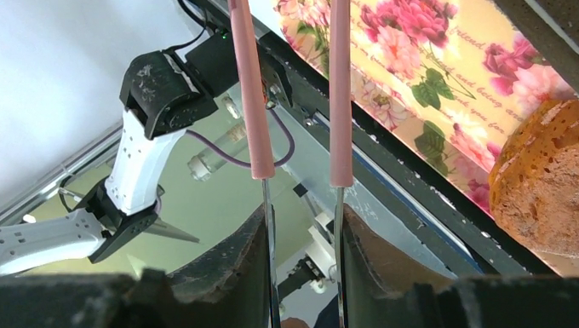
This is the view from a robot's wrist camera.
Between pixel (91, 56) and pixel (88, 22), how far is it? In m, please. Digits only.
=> 0.065
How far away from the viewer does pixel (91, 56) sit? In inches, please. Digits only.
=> 26.9
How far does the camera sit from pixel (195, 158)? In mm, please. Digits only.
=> 1025
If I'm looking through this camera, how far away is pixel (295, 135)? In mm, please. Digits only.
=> 555
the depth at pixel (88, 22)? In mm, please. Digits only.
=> 641
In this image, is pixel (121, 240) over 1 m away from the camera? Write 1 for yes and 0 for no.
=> 0
